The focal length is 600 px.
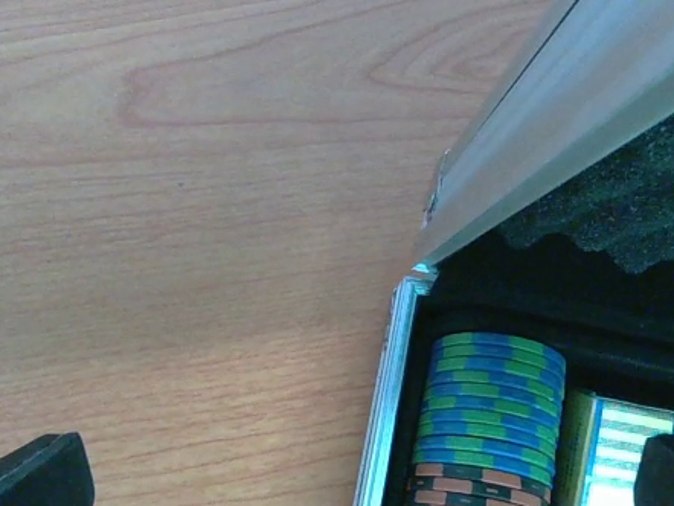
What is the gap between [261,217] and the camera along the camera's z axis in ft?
0.69

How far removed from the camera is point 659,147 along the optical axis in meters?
0.09

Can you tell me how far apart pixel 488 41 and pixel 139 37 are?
0.444 feet

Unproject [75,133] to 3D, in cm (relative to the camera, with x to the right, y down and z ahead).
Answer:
(-9.3, -4.3, 21.5)

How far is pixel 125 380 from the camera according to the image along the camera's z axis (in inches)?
7.59

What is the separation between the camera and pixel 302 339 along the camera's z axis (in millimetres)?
200

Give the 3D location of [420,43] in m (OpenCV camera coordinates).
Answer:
(0.033, -0.083, 0.234)

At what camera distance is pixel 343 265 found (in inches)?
8.18

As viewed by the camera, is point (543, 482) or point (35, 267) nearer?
point (543, 482)

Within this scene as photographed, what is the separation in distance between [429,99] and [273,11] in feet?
0.23

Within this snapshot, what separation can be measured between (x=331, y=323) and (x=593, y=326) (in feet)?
0.27

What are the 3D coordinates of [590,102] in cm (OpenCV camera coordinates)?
(2.8, -1.6, 6.4)

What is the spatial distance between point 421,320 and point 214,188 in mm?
89

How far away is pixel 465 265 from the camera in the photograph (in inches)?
6.54

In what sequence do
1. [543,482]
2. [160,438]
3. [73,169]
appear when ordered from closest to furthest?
[543,482] → [160,438] → [73,169]

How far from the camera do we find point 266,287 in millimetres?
204

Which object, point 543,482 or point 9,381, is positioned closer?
point 543,482

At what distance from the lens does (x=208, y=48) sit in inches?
8.97

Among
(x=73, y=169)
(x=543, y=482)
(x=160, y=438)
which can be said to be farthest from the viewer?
(x=73, y=169)

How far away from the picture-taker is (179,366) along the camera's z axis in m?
0.20

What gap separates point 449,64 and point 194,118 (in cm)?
10.0

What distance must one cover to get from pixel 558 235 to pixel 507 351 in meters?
0.04
